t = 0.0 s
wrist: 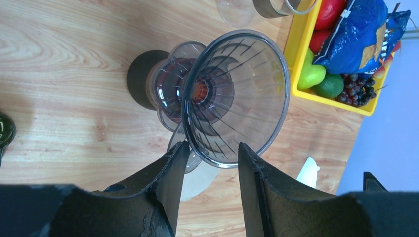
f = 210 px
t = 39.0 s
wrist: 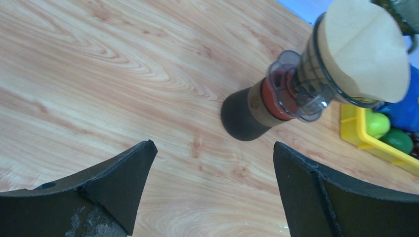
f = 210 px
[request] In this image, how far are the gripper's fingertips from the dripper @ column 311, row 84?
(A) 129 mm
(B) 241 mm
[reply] (A)
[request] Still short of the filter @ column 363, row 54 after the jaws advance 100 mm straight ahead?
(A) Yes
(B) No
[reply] (B)
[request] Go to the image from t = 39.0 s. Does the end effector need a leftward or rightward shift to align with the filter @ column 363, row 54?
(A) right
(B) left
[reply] (A)
